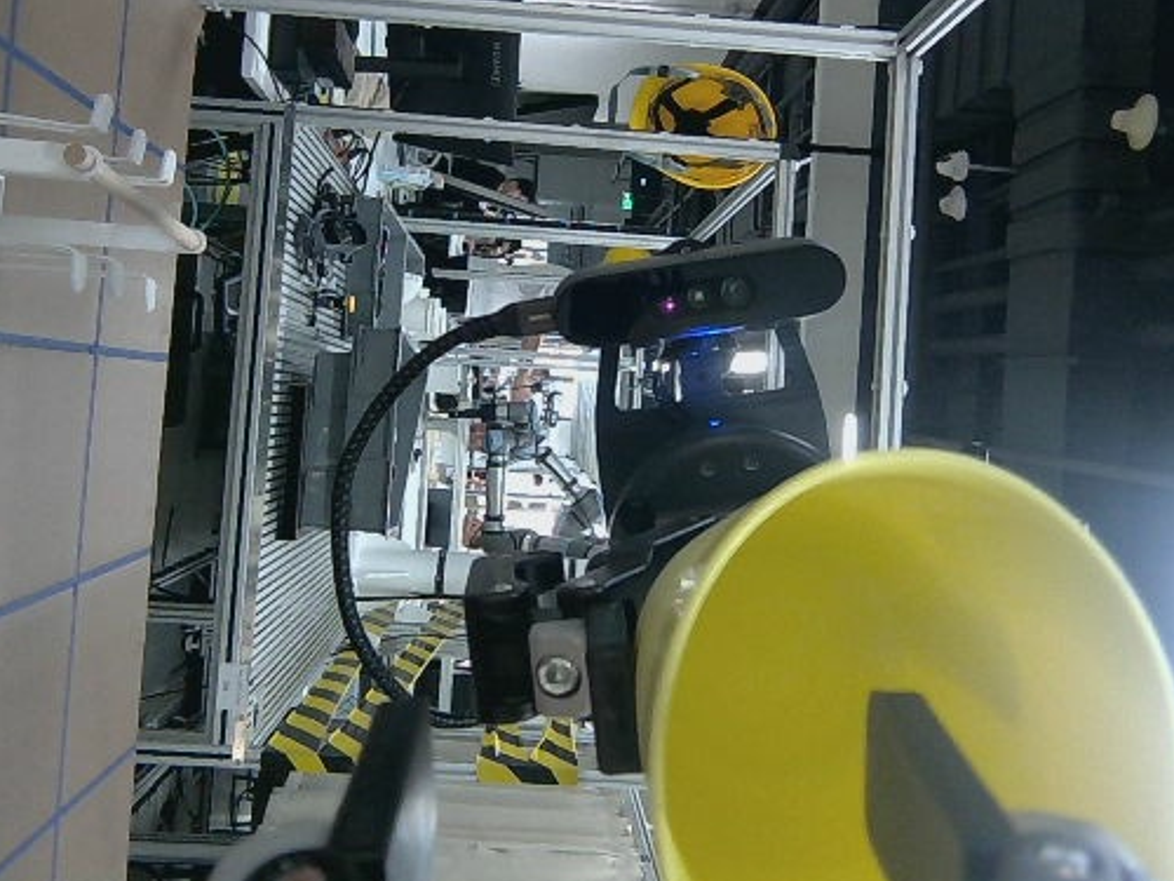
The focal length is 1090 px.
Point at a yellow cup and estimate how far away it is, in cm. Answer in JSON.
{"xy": [926, 574], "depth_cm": 22.1}
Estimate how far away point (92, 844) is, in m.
1.225
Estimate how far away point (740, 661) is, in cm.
23.0
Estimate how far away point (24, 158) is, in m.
0.656
